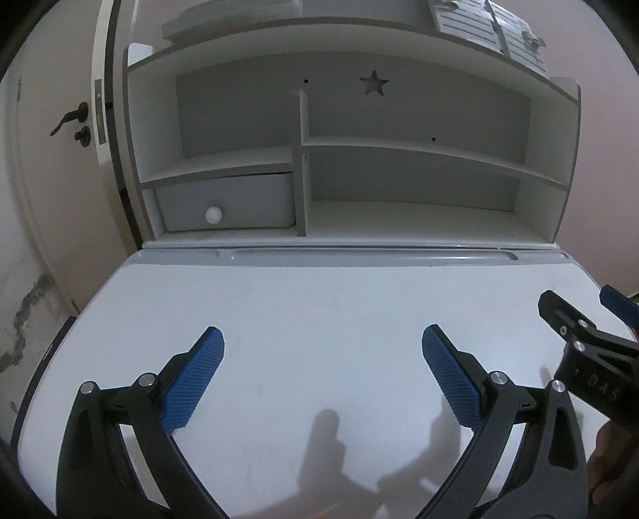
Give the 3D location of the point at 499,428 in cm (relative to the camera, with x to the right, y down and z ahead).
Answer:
(5.1, 4.8, 4.3)

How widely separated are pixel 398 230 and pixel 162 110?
0.477 metres

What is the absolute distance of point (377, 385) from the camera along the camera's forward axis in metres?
0.167

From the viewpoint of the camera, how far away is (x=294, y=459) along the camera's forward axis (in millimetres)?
121

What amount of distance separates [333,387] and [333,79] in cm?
44.9

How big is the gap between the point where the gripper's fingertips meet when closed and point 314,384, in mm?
72

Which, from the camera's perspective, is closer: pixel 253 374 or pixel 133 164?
pixel 253 374

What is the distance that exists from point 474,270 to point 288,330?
0.819ft

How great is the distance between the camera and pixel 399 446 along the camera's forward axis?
0.125 metres

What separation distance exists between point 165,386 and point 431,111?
1.679 feet

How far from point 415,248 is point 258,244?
0.219 m

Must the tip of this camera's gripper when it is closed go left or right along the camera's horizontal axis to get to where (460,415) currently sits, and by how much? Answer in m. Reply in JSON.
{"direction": "right", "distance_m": 0.053}

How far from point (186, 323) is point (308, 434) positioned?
16.2cm

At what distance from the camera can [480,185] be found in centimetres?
43.7

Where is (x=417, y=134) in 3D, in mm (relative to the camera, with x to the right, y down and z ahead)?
(182, -236, 393)

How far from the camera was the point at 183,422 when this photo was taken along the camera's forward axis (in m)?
0.065

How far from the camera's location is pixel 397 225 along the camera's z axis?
0.379 meters

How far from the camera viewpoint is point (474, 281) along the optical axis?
263 millimetres

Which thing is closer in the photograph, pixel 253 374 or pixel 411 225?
pixel 253 374

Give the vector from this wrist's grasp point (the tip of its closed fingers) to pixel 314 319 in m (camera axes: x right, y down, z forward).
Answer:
(-0.006, 0.021, 0.095)

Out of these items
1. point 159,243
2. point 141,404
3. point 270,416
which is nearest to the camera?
point 141,404

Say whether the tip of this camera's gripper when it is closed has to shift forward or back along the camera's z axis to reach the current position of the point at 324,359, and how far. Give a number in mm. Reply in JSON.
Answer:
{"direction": "forward", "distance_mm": 59}

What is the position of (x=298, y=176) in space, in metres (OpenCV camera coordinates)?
(-0.028, -0.107, 0.302)

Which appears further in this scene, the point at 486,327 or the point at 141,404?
the point at 486,327

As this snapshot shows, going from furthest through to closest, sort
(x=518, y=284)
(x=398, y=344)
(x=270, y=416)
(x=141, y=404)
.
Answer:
1. (x=518, y=284)
2. (x=398, y=344)
3. (x=270, y=416)
4. (x=141, y=404)

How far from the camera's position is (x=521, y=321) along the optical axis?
0.202 m

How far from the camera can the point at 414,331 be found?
210 mm
